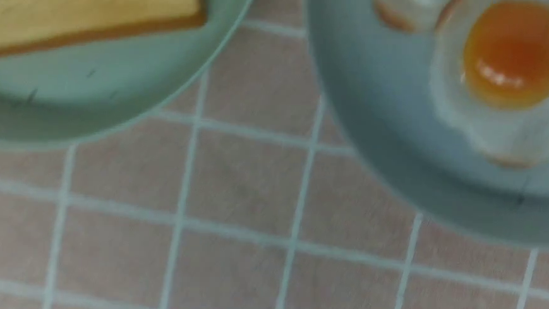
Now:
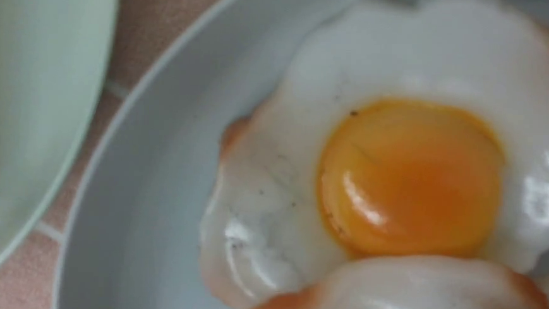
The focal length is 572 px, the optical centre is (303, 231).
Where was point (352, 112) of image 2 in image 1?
out of view
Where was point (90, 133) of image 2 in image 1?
out of view
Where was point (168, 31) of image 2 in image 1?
out of view
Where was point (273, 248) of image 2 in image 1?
out of view
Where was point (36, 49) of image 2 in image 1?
out of view
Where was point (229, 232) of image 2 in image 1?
out of view
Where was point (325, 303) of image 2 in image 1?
out of view
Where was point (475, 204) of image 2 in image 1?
out of view
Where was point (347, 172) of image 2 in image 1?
out of view
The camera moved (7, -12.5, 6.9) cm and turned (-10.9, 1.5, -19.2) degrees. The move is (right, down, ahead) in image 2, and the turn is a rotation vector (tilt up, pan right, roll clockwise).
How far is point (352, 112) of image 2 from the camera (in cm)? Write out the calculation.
In image 1: out of view, so can't triangulate
Depth by eye ≈ 10.5 cm
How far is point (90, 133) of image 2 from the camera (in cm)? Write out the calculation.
In image 1: out of view, so can't triangulate
Depth by eye ≈ 13.4 cm
